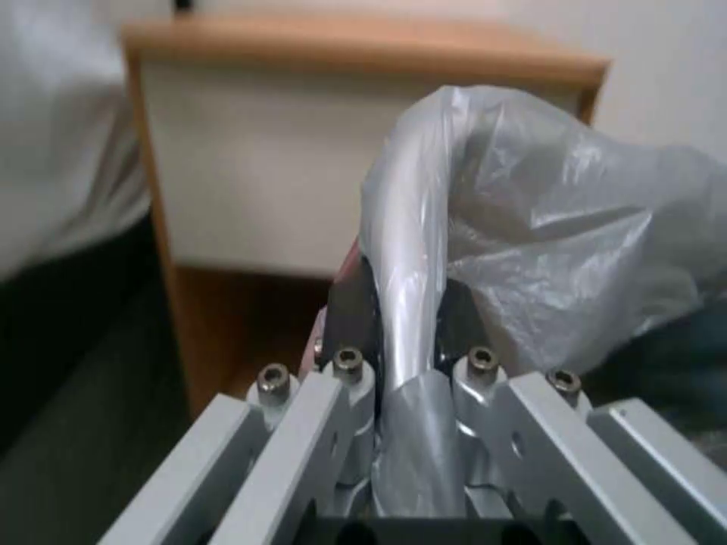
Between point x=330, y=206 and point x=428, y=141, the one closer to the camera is point x=428, y=141.
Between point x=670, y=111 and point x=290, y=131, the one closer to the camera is point x=290, y=131.
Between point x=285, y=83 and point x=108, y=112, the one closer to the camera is point x=285, y=83.
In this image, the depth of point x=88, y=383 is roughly 36.8 centimeters.
